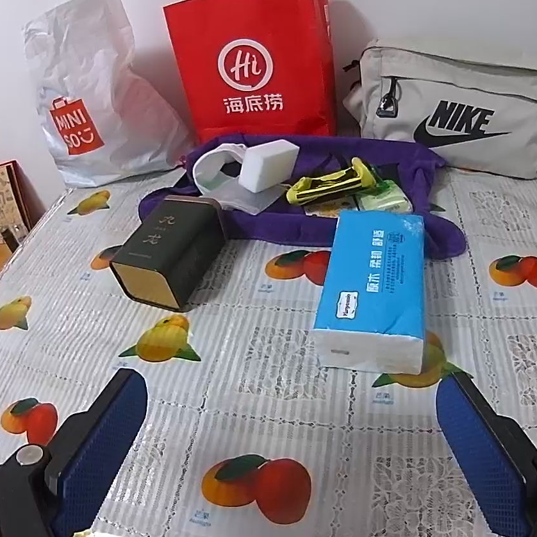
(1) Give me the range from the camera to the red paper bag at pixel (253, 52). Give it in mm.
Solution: Roughly 509 millimetres.
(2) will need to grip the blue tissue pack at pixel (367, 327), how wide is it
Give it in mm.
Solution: Roughly 84 millimetres.
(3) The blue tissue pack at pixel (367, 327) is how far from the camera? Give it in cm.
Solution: Roughly 29.4 centimetres.
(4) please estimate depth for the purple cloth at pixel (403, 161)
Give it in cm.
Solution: Roughly 54.0 centimetres.
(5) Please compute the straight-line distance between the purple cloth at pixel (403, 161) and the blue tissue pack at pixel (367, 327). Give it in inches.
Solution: Roughly 13.1 inches.
